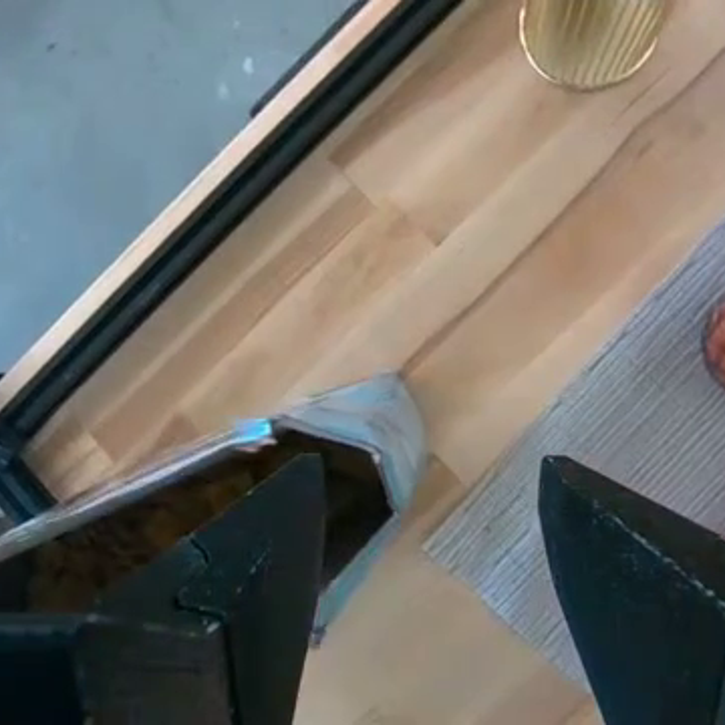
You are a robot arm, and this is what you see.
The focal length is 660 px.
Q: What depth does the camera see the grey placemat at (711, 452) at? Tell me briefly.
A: 369 mm or so.
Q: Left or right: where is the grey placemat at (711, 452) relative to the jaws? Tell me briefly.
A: Right!
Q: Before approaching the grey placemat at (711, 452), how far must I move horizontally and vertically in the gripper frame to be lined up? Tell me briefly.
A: Shift 180 mm to the right and 115 mm down.
